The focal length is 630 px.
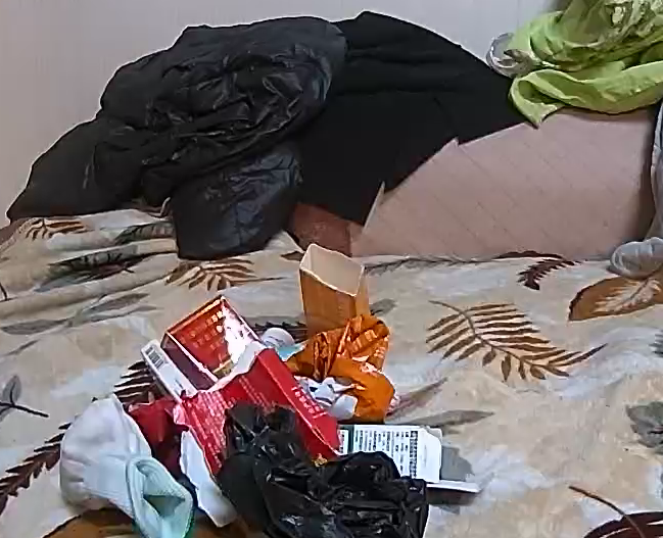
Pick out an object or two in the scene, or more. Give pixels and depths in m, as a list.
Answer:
- sock [113,457]: 0.325 m
- black bag [328,493]: 0.279 m

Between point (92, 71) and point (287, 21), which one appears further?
point (92, 71)

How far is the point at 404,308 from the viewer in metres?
0.61

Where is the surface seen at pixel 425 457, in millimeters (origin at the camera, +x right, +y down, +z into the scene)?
(51, 106, 339)

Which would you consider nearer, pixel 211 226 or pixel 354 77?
pixel 211 226

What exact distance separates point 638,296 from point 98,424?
538 mm

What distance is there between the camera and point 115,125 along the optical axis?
88.8 centimetres

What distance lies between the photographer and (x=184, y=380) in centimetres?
39.7

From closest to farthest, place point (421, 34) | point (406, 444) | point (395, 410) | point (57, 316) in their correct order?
point (406, 444), point (395, 410), point (57, 316), point (421, 34)

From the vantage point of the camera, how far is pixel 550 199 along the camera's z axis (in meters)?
0.77

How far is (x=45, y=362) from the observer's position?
493mm

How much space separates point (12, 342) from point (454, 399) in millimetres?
449

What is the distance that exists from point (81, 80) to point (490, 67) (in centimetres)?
76.8

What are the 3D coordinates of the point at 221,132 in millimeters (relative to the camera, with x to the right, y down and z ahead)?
(-149, -179, 805)

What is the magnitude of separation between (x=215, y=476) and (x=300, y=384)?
0.265 feet

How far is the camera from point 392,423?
0.42 m

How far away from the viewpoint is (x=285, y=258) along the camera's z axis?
0.79 m

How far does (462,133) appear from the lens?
805 mm
